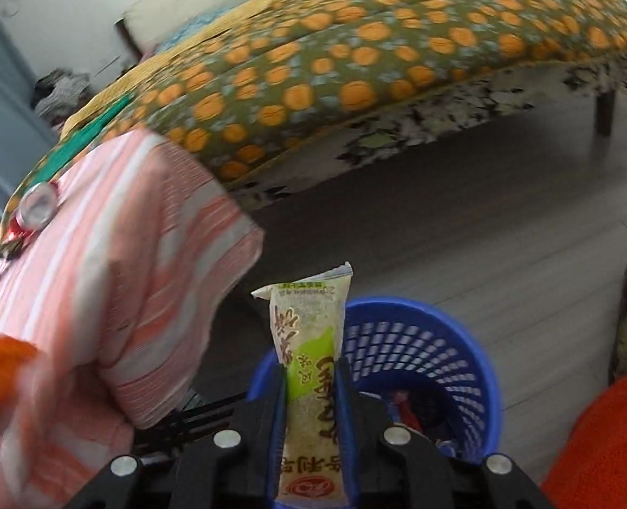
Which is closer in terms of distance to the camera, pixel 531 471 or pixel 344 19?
pixel 531 471

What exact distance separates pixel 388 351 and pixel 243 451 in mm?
371

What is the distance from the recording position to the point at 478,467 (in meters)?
0.063

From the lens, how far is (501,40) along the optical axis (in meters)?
0.404

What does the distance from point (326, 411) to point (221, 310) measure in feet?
2.333

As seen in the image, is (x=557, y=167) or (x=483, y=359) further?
(x=557, y=167)

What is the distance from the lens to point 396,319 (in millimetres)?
352

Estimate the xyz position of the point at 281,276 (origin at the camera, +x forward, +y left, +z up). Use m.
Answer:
(0.769, 0.074, -0.050)

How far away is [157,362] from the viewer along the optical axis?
10.85 inches

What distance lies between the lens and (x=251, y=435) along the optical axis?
75 millimetres

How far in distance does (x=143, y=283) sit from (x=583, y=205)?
848 millimetres

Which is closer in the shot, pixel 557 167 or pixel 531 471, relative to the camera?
pixel 531 471

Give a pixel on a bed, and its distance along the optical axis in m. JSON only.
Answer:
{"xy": [361, 61], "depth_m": 0.451}

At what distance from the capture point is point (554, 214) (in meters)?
0.601

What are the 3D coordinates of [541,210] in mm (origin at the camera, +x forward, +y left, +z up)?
(619, -507, 114)

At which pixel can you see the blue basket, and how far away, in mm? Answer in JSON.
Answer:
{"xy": [421, 347], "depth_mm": 372}

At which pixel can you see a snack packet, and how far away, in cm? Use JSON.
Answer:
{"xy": [310, 382], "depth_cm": 10.3}

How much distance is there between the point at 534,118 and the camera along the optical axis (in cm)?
81.1

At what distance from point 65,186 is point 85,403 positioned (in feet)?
1.308

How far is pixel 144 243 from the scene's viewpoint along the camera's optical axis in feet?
0.840
